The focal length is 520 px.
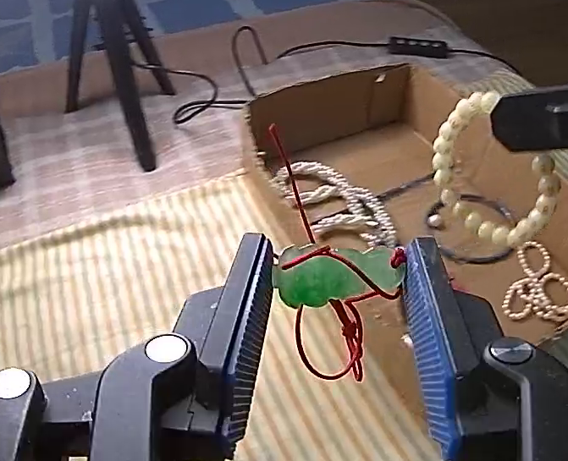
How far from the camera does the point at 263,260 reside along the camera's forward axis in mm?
117

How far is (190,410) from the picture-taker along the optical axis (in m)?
0.08

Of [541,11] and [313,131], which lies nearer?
[313,131]

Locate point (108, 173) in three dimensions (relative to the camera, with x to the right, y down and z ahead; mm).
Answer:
(-148, -43, 423)

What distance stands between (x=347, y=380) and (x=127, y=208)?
202mm

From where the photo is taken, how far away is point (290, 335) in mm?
325

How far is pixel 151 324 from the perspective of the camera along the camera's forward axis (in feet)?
1.08

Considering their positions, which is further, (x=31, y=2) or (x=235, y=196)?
(x=31, y=2)

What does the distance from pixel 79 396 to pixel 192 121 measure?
0.42 metres

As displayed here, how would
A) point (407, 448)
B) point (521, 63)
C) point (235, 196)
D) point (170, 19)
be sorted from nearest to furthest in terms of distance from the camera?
1. point (407, 448)
2. point (235, 196)
3. point (170, 19)
4. point (521, 63)

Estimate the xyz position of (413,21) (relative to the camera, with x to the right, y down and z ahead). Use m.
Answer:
(0.170, -0.272, 0.632)

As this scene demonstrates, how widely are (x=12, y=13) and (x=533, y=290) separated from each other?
2.496 ft

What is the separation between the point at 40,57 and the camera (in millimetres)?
578

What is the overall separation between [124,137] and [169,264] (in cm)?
16.0

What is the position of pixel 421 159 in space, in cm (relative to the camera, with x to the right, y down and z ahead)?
(11.6, -5.8, 42.7)

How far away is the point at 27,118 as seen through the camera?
471 millimetres

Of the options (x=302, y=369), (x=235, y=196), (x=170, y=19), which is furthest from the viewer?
(x=170, y=19)

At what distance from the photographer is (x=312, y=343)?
0.32 meters

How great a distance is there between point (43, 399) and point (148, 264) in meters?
0.28

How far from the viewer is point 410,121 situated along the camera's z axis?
45.4 cm

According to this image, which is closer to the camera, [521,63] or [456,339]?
[456,339]

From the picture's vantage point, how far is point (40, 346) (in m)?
0.31

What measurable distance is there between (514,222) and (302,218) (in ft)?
0.59
